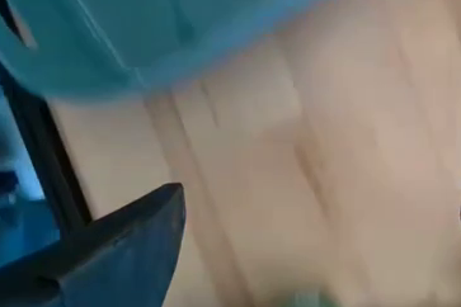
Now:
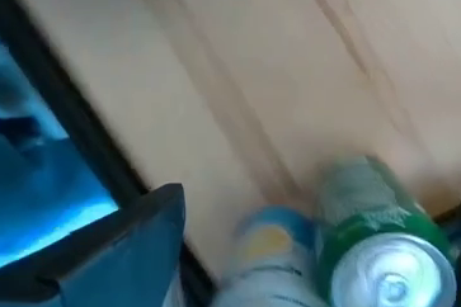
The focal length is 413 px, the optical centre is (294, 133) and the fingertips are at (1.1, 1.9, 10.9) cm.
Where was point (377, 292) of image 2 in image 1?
out of view
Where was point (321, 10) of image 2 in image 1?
[298, 161]
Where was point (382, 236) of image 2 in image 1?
out of view
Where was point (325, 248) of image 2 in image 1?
out of view
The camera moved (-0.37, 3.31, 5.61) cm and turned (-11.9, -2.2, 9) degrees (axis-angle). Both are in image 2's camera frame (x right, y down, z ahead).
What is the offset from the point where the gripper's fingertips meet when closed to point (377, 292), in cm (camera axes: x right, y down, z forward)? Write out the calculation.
In image 1: out of view, so can't triangulate
Estimated depth ≈ 18.7 cm
Right of the camera = (x - centre x) * depth / focal length = (377 - 294) * 18.7 / 413 = 3.8 cm
Down from the camera = (y - centre y) * depth / focal length = (292 - 133) * 18.7 / 413 = 7.2 cm
Offset = (right, down, depth) - fingertips = (3.8, 7.2, 18.7) - (1.1, 1.9, 10.9) = (2.7, 5.3, 7.8) cm
Between the fingers? no
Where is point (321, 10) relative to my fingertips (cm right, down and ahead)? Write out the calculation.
In image 1: (298, 161)
Lens distortion: small
With the camera's turn undone = (298, 161) rotated by (11.9, 2.2, -9) degrees = (312, 73)
Disparity in y = 73 - 10 = 63 px
Pixels from centre = 73 - 133 = -60 px
Depth = (focal length * move down - pixels from centre * move ahead) / disparity = (413 * 3.31 - (-60) * 5.61) / 63 = (1367.03 - (-336.6)) / 63 = 1703.63 / 63 = 27.0 cm
Right of the camera = (x - centre x) * depth / focal length = (321 - 294) * 27.0 / 413 = 1.8 cm
Down from the camera = (y - centre y) * depth / focal length = (10 - 133) * 27.0 / 413 = -8.0 cm
Offset = (right, down, depth) - fingertips = (1.8, -8.0, 27.0) - (1.1, 1.9, 10.9) = (0.7, -9.9, 16.1) cm
Between the fingers? no
